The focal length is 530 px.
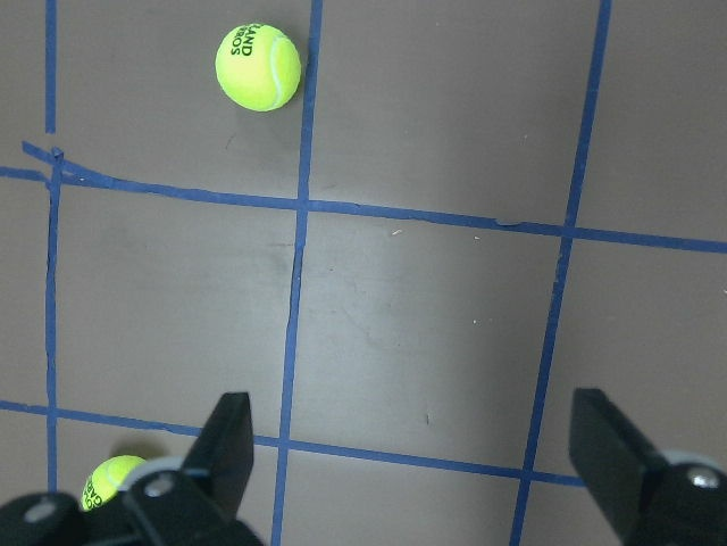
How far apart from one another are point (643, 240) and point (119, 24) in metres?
0.50

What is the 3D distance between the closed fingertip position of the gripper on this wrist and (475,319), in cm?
34.4

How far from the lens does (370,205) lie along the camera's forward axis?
48.0 centimetres

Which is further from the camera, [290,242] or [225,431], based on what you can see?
[290,242]

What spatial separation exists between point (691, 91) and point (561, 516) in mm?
410

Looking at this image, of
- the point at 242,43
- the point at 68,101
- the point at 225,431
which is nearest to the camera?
the point at 225,431

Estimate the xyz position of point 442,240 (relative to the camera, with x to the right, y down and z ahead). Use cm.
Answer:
(6.3, -2.8, 48.2)

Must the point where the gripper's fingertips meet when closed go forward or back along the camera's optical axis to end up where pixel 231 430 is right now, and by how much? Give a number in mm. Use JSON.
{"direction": "back", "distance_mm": 36}

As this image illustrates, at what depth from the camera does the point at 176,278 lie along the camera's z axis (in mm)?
506

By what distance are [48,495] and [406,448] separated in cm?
45.5

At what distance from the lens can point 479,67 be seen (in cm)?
45.3

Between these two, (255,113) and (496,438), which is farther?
(496,438)

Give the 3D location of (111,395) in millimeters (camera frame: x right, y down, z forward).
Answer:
(-262, 125, 533)

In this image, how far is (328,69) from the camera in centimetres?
46.2

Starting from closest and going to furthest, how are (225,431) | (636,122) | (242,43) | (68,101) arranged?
(225,431) < (242,43) < (636,122) < (68,101)

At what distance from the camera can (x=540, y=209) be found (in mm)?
471

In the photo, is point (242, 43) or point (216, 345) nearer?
point (242, 43)

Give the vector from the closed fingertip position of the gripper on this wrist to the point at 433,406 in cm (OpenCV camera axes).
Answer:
(4.7, 9.2, 35.3)

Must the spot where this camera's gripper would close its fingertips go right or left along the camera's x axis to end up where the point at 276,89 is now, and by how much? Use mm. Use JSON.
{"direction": "left", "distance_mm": 87}

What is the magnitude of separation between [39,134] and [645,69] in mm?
541

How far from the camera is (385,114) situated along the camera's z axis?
0.47 meters

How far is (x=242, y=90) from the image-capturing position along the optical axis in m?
0.42

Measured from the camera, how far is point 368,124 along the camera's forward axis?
46.8cm

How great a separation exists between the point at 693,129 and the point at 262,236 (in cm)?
38.7

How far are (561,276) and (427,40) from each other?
23.8cm

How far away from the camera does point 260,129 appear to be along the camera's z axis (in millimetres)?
475

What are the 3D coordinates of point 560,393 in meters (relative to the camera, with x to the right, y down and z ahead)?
(0.177, 0.115, 0.501)
